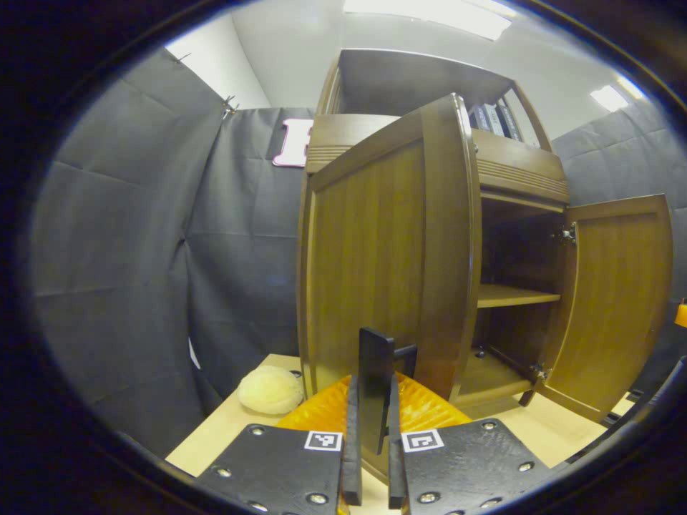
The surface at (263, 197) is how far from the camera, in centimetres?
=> 33.4cm
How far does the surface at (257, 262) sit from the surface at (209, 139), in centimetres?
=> 29.2cm
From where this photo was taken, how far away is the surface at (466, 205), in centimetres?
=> 8.3cm
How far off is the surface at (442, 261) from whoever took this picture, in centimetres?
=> 9.2cm
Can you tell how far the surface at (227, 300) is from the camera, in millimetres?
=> 338mm
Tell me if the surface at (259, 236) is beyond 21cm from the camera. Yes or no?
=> Yes
